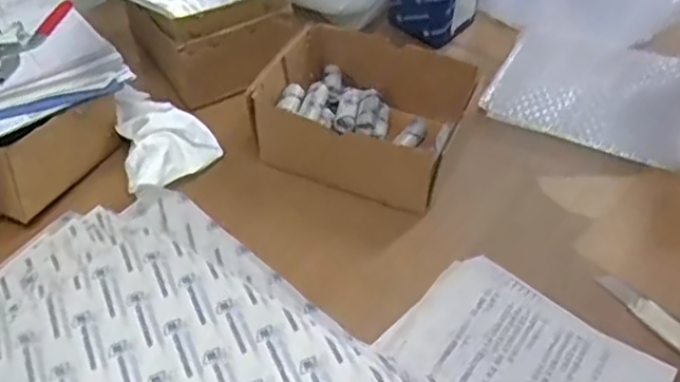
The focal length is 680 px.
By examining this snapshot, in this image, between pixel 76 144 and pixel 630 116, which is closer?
pixel 76 144

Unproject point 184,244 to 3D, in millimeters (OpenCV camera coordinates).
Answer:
(-148, 51, 647)

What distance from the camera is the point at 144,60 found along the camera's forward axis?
34.58 inches

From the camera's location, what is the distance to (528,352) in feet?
1.898

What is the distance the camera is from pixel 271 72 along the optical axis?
0.739 m

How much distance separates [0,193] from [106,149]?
0.117m

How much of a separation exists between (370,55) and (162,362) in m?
0.414

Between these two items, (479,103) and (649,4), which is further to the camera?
(649,4)

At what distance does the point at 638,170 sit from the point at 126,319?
525mm

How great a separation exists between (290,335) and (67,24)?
1.387 feet

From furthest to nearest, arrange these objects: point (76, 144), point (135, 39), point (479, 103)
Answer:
point (135, 39) → point (479, 103) → point (76, 144)

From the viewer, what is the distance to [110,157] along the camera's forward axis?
2.375 feet

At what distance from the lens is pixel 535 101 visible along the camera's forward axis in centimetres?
78.6

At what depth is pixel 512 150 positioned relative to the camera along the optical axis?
0.743 metres

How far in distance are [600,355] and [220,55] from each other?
0.502 meters

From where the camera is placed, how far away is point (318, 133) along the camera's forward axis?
2.202 feet

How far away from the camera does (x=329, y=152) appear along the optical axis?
0.678 meters

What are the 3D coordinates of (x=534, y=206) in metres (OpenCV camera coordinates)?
(0.207, 0.016, 0.723)

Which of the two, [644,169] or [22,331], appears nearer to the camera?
[22,331]

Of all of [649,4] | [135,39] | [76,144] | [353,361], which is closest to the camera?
[353,361]

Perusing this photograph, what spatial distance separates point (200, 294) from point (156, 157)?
190mm

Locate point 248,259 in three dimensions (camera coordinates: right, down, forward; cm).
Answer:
(-8.6, 6.4, 63.8)

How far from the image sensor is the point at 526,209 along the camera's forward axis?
723mm
